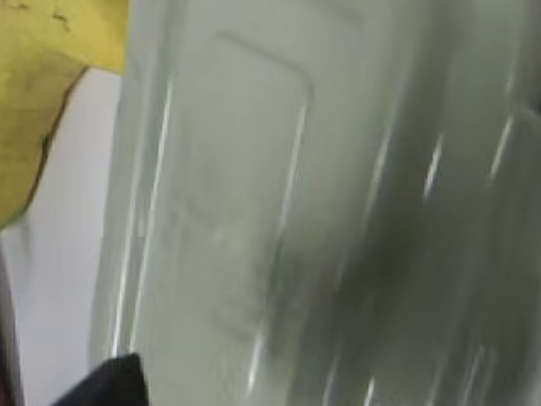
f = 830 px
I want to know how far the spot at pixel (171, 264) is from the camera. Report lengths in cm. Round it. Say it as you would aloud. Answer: Seventeen centimetres.
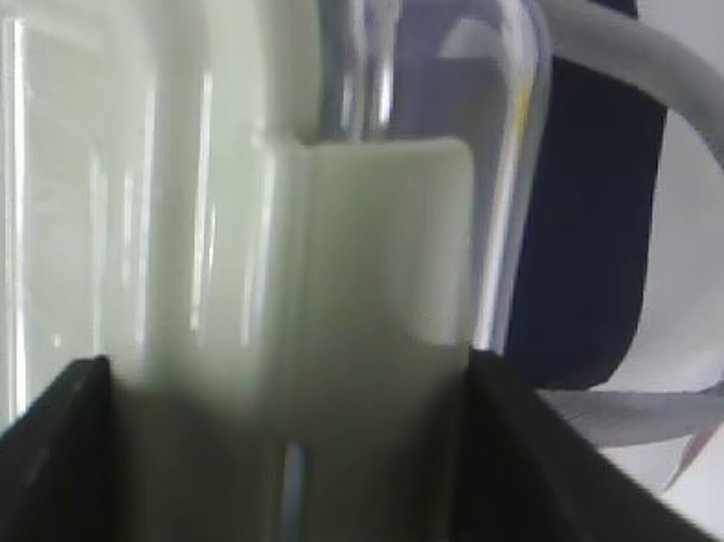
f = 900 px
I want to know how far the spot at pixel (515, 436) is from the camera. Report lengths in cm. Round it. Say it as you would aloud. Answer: Ten centimetres.
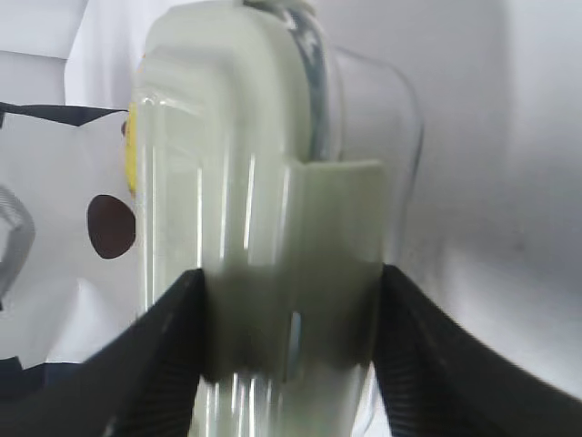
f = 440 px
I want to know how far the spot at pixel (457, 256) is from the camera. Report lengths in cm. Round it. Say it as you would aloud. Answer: Fourteen centimetres.
